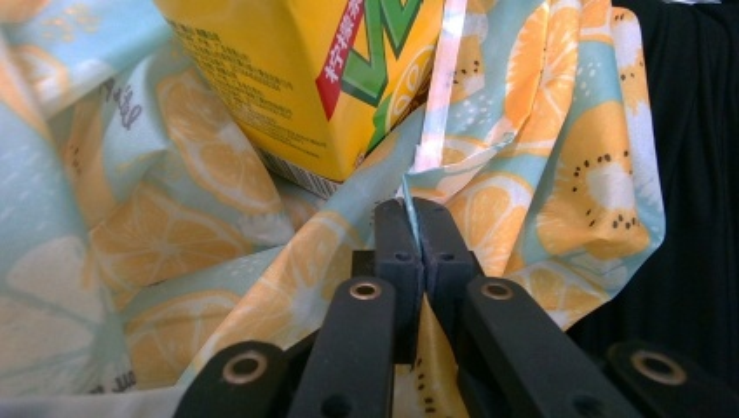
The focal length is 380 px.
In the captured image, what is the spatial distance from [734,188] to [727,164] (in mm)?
15

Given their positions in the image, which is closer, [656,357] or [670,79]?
[656,357]

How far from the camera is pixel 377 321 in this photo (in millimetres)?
63

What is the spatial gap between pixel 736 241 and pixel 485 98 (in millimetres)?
157

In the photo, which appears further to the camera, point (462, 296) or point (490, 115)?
point (490, 115)

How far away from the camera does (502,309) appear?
64 mm

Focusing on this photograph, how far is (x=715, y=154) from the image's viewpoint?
186 mm

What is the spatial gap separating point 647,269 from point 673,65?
0.407 ft

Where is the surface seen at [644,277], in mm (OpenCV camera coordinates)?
(131, 33, 177)

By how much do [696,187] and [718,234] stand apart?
0.086 feet

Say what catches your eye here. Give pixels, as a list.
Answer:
- carton [304, 79]

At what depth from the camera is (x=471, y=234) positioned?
102 millimetres

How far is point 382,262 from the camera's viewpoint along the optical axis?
3.05 inches

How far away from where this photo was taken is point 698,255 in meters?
0.172

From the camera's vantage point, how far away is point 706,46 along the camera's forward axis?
0.724 feet

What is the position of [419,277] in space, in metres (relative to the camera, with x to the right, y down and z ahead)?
(0.011, 0.014, 0.078)

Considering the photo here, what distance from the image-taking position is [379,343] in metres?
0.058

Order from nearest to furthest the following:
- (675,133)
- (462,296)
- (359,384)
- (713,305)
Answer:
(359,384), (462,296), (713,305), (675,133)
